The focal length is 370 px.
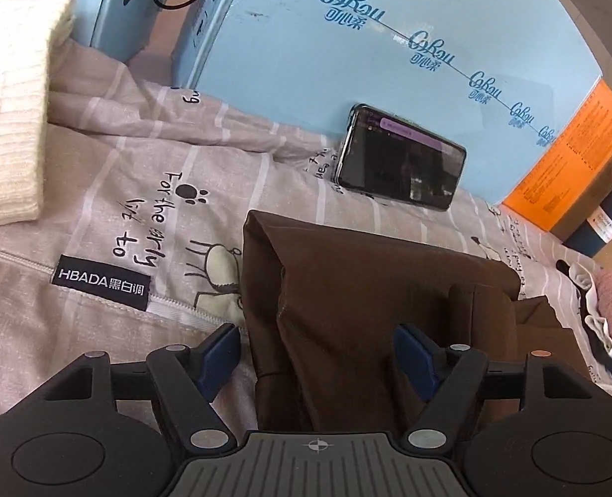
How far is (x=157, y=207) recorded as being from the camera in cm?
18.9

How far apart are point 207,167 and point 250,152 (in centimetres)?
3.8

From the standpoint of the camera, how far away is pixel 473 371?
0.278 ft

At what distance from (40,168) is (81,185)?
1.27 inches

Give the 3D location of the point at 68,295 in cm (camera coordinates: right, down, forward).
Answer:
(-9.9, 2.0, 13.1)

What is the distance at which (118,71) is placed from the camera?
0.705 feet

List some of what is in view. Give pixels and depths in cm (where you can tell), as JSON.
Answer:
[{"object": "phone", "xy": [401, 159], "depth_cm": 33.2}, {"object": "brown garment", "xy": [368, 311]}, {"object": "blue box", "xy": [368, 62], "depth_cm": 26.6}, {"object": "bed sheet", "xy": [120, 216], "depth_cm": 17.1}]

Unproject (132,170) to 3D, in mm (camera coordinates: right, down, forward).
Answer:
(-101, -44, 195)

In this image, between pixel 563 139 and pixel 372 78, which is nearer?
pixel 372 78

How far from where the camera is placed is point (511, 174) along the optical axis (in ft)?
1.470

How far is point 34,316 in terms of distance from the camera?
114mm

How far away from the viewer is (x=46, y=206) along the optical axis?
0.487 ft

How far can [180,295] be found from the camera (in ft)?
0.528

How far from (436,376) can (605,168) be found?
693mm

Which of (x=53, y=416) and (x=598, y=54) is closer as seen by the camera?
(x=53, y=416)

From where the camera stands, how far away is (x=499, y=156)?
1.343 feet

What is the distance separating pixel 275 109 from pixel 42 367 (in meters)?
0.242
